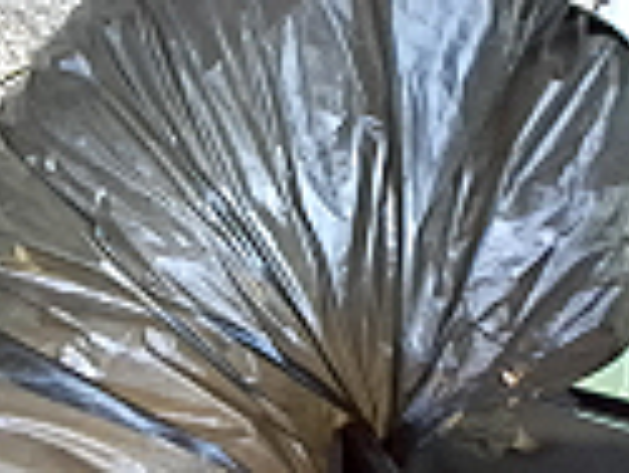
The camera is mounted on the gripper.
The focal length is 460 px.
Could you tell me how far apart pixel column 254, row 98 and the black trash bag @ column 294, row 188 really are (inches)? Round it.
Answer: 1in
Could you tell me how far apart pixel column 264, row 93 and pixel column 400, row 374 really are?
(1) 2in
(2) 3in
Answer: 2
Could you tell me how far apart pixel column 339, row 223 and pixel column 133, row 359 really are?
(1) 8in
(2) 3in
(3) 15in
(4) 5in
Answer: 2
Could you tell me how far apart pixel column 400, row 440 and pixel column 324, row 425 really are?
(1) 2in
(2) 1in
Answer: 2
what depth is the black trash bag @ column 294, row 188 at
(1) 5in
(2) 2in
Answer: 1
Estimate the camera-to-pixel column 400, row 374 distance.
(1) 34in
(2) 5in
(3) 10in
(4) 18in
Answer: 2
